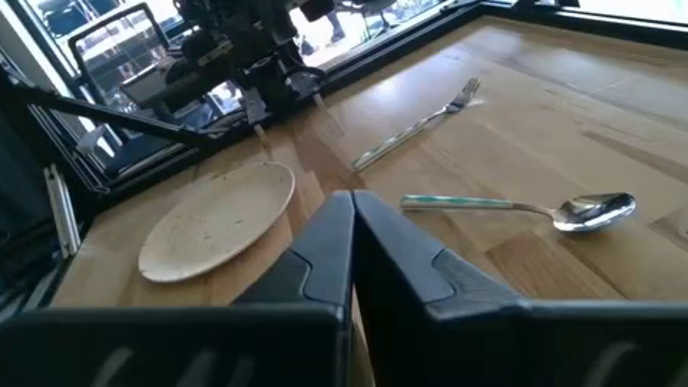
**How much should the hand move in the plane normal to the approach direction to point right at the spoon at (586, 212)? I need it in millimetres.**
Right: 173 mm, down: 106 mm.

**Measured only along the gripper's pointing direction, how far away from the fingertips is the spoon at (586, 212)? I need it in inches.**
6.9 in.

